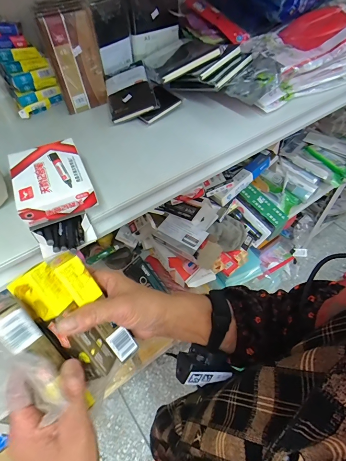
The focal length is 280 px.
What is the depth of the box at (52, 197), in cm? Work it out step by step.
Endpoints: (71, 139), (40, 243)
Real span ~ 17.0 cm
Apparent span = sqrt((71 - 40)**2 + (243 - 139)**2) = 109 px
Distance = focal length * real span / apparent span = 280 * 17.0 / 109 = 43.7 cm
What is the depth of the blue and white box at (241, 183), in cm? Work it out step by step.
Endpoints: (217, 203), (270, 154)
Real span ~ 23.4 cm
Apparent span = sqrt((270 - 217)**2 + (203 - 154)**2) = 72 px
Distance = focal length * real span / apparent span = 280 * 23.4 / 72 = 91.0 cm
